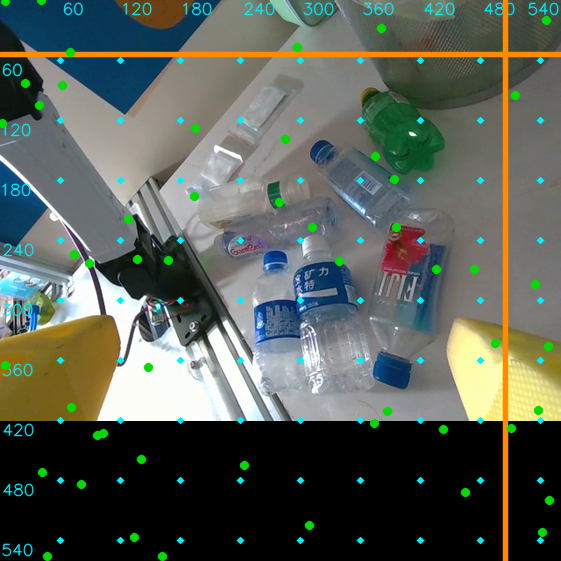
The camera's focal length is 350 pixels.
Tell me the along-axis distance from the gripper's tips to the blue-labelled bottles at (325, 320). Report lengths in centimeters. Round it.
18
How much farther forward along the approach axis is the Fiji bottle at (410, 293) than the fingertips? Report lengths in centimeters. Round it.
17
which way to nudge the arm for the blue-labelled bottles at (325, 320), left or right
right
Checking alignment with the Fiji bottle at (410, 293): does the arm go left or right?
right
